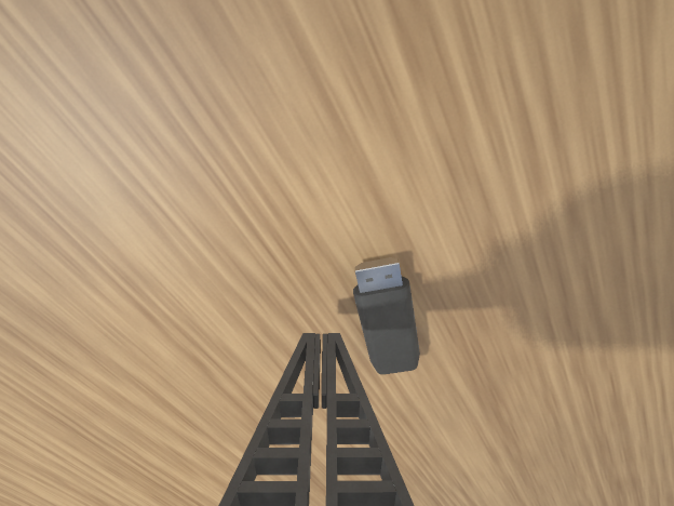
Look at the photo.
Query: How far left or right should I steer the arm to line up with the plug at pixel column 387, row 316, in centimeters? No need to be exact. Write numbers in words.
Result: two centimetres right
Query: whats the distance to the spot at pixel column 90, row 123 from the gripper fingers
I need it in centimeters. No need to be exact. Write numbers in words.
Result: nine centimetres
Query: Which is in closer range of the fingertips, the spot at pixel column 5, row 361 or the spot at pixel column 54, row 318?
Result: the spot at pixel column 54, row 318
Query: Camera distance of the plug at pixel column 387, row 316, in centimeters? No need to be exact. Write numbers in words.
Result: thirteen centimetres
